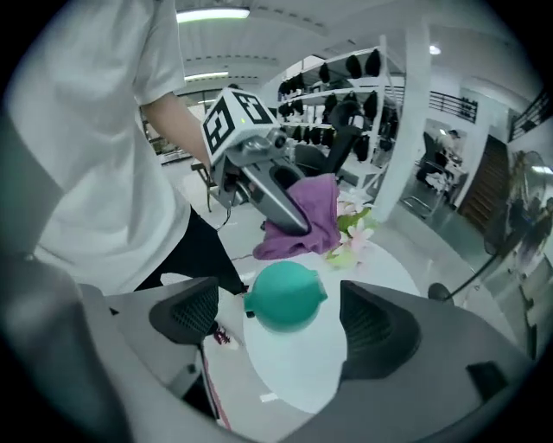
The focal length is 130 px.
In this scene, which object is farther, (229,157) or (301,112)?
(301,112)

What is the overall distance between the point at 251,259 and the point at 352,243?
1.277 m

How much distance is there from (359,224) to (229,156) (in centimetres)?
28.8

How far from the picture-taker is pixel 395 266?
13.07 inches

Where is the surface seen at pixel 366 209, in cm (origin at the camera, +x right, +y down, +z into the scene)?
(23.8, -1.8, 30.8)

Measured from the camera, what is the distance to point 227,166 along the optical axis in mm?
143

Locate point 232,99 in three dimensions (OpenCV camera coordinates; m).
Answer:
(-0.050, -0.131, 0.114)

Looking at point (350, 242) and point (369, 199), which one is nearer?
point (350, 242)

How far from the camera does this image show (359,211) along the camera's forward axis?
0.290 meters

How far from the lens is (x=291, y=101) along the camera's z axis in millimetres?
1923

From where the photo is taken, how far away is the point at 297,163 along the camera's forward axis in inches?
51.96

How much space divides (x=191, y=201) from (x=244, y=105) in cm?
264.5

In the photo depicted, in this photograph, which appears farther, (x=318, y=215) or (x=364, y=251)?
(x=364, y=251)

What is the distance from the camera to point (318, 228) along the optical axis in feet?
0.460

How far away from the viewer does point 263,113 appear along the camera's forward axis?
0.486 feet

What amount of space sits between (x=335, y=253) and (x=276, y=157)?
24.0cm

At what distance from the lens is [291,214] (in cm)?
13.3
